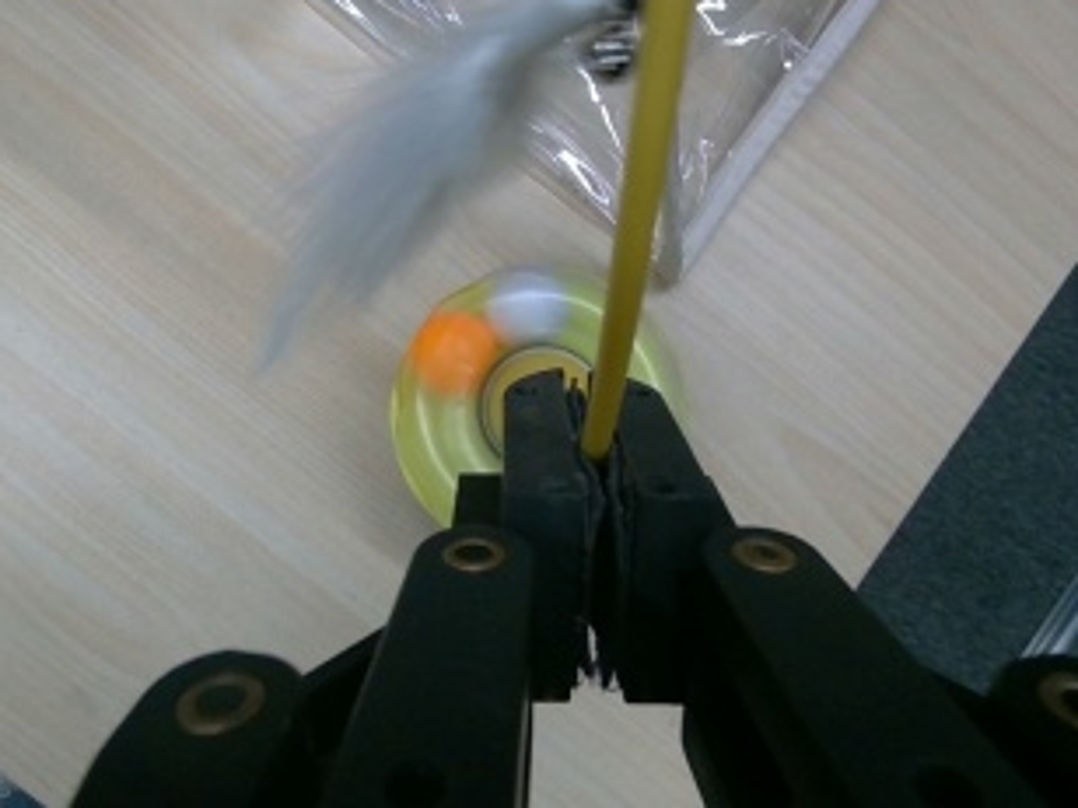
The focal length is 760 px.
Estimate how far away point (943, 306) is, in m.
0.291
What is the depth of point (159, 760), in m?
0.051
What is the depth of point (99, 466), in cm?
25.5
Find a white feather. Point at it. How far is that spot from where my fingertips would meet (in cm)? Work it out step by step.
Where the fingertips would meet: pixel (569, 432), depth: about 11.2 cm
White feather: pixel (425, 138), depth: about 27.2 cm
Forward = object depth - fingertip depth = 27.2 - 11.2 = 16.0 cm
Right of the fingertips: about -3.9 cm
Down from the fingertips: about -9.6 cm
Total distance = sqrt(forward^2 + right^2 + down^2) = sqrt(16.0^2 + (-3.9)^2 + (-9.6)^2) = 19.1 cm
